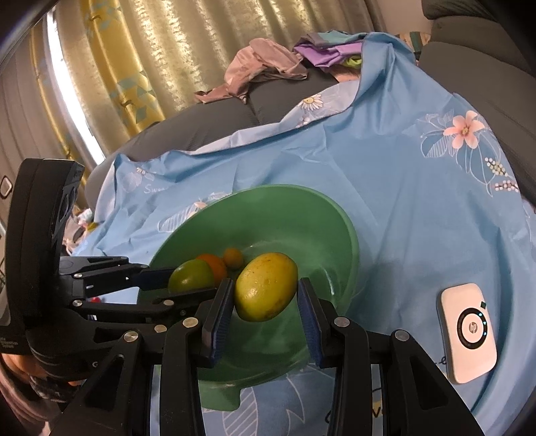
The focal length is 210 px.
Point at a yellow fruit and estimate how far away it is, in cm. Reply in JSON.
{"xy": [233, 258], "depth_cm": 24.8}
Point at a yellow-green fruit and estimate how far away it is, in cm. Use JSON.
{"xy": [267, 285], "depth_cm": 10.6}
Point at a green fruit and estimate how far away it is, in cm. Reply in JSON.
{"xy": [194, 274], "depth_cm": 15.1}
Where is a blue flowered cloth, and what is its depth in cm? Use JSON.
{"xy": [417, 170], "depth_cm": 28.7}
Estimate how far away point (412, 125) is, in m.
0.360
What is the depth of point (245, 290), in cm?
10.7
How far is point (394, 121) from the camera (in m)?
0.401
